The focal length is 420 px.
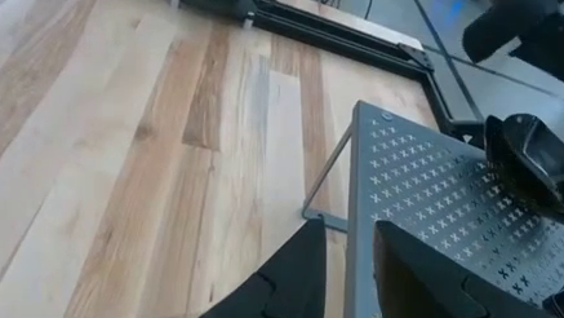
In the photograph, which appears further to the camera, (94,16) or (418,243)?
(94,16)

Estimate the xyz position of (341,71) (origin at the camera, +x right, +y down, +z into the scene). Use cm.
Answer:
(9.4, -13.6, 65.2)

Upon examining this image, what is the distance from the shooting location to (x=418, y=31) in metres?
3.487

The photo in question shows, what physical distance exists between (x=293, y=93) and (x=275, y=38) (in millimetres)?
139

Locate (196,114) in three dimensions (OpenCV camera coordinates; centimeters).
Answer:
(-9.2, -4.8, 46.7)

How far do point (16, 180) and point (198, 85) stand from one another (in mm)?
221

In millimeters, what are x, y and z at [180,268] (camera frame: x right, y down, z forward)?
(-79, 85, 332)

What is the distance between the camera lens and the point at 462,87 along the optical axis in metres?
3.025

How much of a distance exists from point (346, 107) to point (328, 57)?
128 mm

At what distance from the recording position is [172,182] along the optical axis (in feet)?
1.275

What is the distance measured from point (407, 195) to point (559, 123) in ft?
11.865

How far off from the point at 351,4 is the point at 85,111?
3222 mm

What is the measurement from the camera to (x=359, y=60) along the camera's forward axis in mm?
698

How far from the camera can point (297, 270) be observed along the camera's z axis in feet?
0.248

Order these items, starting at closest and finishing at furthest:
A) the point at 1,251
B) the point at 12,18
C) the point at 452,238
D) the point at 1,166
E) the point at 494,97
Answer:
1. the point at 452,238
2. the point at 1,251
3. the point at 1,166
4. the point at 12,18
5. the point at 494,97

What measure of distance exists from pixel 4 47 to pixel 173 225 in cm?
26.6

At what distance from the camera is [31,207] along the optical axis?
329 millimetres

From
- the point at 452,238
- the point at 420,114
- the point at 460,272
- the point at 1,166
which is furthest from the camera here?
the point at 420,114

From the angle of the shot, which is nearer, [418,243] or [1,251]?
[418,243]

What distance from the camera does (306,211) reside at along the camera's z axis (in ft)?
1.365

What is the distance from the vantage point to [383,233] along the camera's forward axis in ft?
0.314

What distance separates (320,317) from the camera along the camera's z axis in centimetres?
8.5

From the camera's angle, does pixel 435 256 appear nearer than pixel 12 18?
Yes
